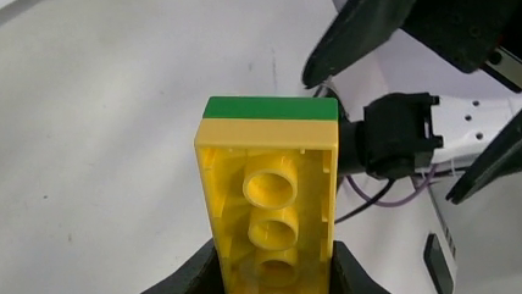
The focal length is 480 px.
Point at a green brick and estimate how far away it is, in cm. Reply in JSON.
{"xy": [271, 106], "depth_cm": 10.6}
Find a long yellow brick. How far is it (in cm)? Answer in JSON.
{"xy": [271, 261], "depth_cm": 12.7}
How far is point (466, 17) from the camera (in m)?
0.198
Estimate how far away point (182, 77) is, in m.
0.417
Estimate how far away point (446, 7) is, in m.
0.201
